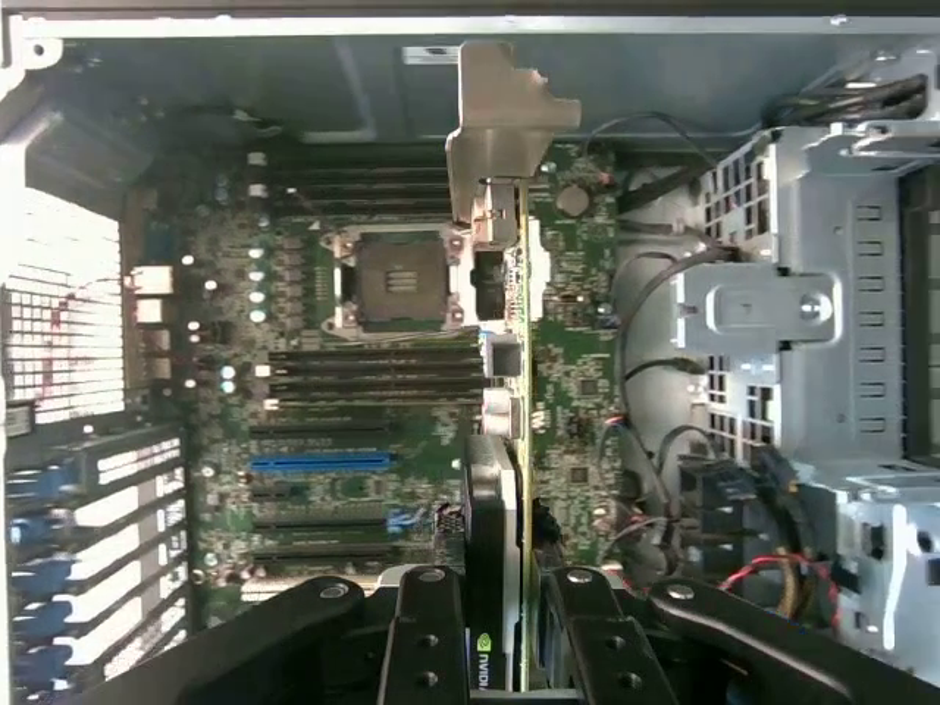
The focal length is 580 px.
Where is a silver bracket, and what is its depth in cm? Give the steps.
Pixel: (736, 309)
Edges: (677, 309), (833, 309)
Size in the image = 833 - 677 = 156 px
Actual size ≈ 8.5 cm
Depth = focal length × actual size / size in the image = 580 × 8.5 / 156 = 31.6 cm
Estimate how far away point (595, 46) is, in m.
0.252
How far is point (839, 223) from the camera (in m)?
0.306
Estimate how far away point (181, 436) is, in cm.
37.2
